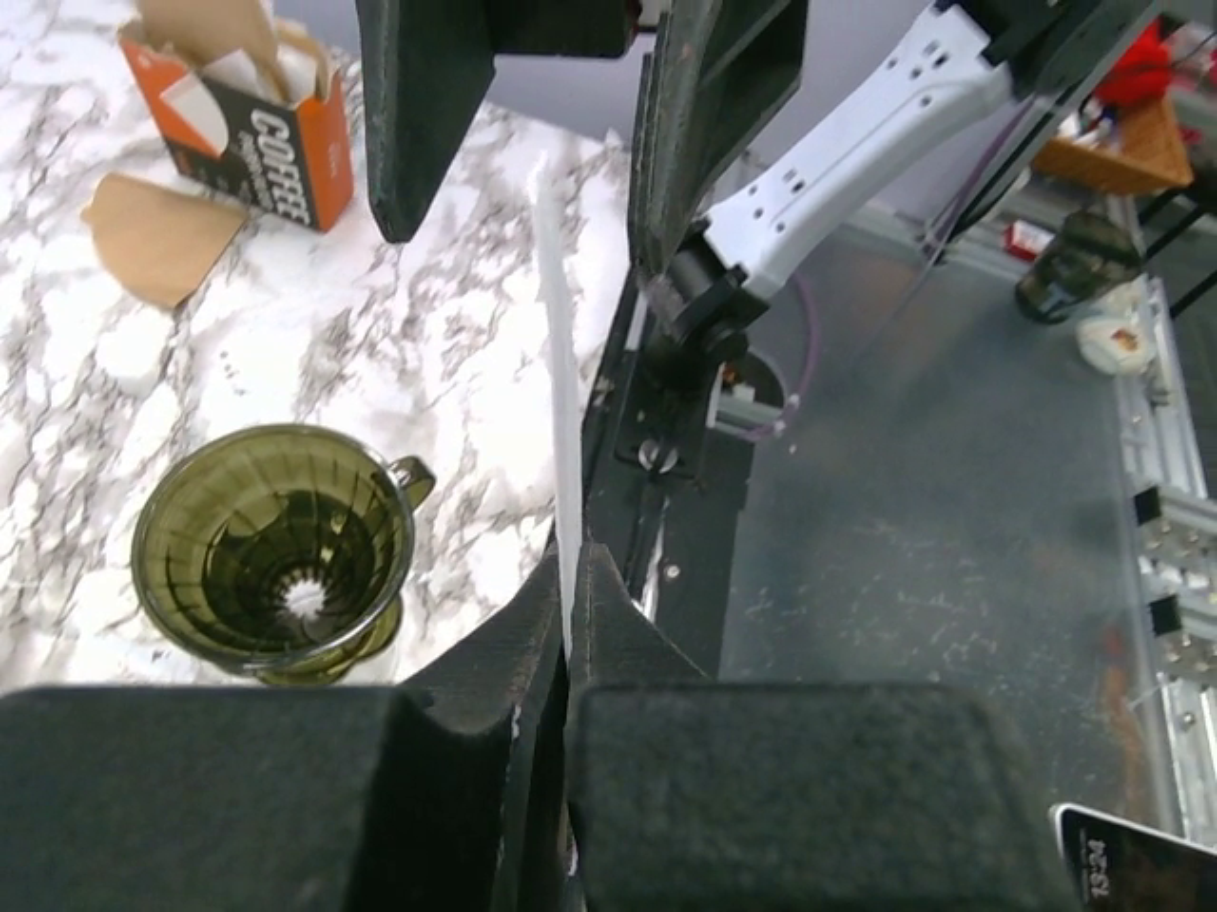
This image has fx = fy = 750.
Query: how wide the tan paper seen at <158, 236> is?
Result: roughly 11.1 centimeters
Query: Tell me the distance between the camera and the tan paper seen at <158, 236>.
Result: roughly 59.2 centimeters
